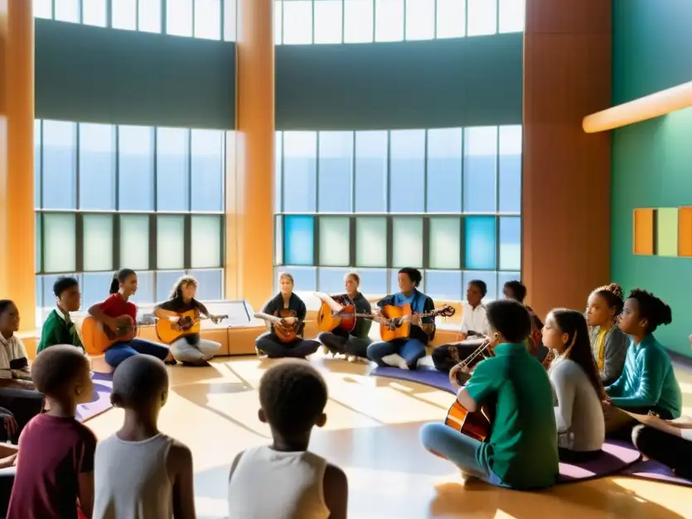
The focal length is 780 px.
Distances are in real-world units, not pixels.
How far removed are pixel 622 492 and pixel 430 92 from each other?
8807 mm

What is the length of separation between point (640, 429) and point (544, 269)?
647 cm

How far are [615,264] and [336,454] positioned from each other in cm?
690

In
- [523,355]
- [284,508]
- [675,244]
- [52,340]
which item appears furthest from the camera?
[675,244]

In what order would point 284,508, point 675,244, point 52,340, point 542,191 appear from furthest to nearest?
point 542,191, point 675,244, point 52,340, point 284,508

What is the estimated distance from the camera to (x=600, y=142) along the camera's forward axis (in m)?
11.2

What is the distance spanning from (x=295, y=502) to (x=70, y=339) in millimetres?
4701

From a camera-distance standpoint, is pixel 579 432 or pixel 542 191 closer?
pixel 579 432

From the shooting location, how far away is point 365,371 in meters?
8.98

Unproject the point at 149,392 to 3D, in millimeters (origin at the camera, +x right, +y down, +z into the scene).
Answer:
(-723, 490, 2856)

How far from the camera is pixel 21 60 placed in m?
9.94

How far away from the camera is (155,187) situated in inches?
481

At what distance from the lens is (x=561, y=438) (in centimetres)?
515

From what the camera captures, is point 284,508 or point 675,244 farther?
point 675,244

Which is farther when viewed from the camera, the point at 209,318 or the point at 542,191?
the point at 542,191

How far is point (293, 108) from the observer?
12.7 meters

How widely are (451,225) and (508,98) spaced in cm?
219

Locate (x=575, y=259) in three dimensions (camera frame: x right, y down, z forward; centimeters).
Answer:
(328, -1, 1122)

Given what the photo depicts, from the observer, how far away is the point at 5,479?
393 centimetres

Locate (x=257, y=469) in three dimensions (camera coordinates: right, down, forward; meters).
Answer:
(-0.28, 0.66, 2.45)

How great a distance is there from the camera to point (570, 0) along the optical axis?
11.2 meters

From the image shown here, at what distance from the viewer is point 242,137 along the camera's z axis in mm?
11997

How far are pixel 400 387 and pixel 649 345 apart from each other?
3.14 metres
